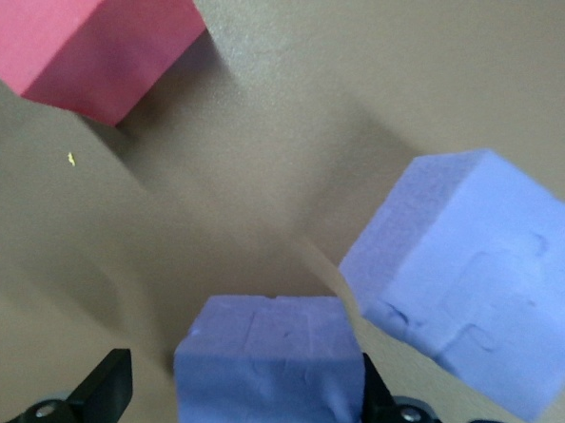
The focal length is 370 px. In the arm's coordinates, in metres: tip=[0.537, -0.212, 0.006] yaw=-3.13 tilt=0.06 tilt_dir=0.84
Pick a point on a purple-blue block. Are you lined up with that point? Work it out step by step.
Purple-blue block: at (270, 370)
Spot straight below the gripper: (240, 371)
Gap right in the picture ≈ 0.015 m
Gap up in the picture ≈ 0.025 m
Picture right, in the arm's axes = (cos(yaw), sin(yaw)) = (cos(-3.13), sin(-3.13)) = (-1.000, -0.012)
Picture up, in the arm's axes = (-sin(yaw), cos(yaw)) = (0.012, -1.000)
Move = gap right × picture right + gap up × picture up = 0.015 × (-1.000, -0.012) + 0.025 × (0.012, -1.000) = (-0.015, -0.025) m
New position = tip + move = (0.537, -0.212) + (-0.015, -0.025) = (0.522, -0.237) m
Length of the move = √((-0.015)² + (-0.025)²) = 0.029 m
Lined up (within 0.02 m)? 0.029 ≥ 0.02, so no
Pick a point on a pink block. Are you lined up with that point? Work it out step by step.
Pink block: at (87, 57)
Spot straight below the gripper: (240, 371)
Gap right in the picture ≈ -0.041 m
Gap up in the picture ≈ 0.122 m
Picture right, in the arm's axes = (cos(yaw), sin(yaw)) = (cos(-3.13), sin(-3.13)) = (-1.000, -0.012)
Picture up, in the arm's axes = (-sin(yaw), cos(yaw)) = (0.012, -1.000)
Move = gap right × picture right + gap up × picture up = -0.041 × (-1.000, -0.012) + 0.122 × (0.012, -1.000) = (0.042, -0.122) m
New position = tip + move = (0.537, -0.212) + (0.042, -0.122) = (0.579, -0.334) m
Length of the move = √(0.042² + (-0.122)²) = 0.129 m
Lined up (within 0.02 m)? 0.129 ≥ 0.02, so no
